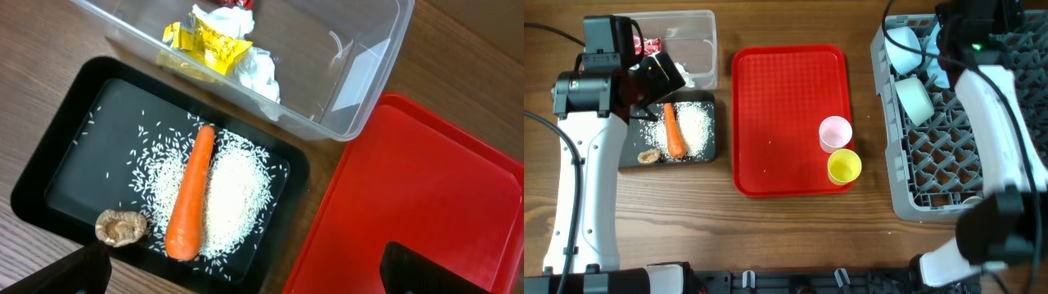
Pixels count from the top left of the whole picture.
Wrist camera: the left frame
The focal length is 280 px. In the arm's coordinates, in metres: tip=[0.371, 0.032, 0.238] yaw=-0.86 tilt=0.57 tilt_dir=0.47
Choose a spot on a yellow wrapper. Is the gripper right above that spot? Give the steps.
Yellow wrapper: at (208, 38)
Where the gripper would land: (214, 203)
Error right in the picture ≈ -0.012 m
Error up in the picture ≈ 0.176 m
Picture right, in the arm's axes = (cos(yaw), sin(yaw)) = (cos(-0.86), sin(-0.86)) = (0.652, -0.758)
Picture up, in the arm's axes = (-sin(yaw), cos(yaw)) = (0.758, 0.652)
Move = error right × picture right + error up × picture up = -0.012 × (0.652, -0.758) + 0.176 × (0.758, 0.652) = (0.126, 0.124) m
New position = tip + move = (0.371, 0.032) + (0.126, 0.124) = (0.497, 0.156) m
Length of the move = √(0.126² + 0.124²) = 0.177 m
Lined up (within 0.02 m)? 0.177 ≥ 0.02, so no
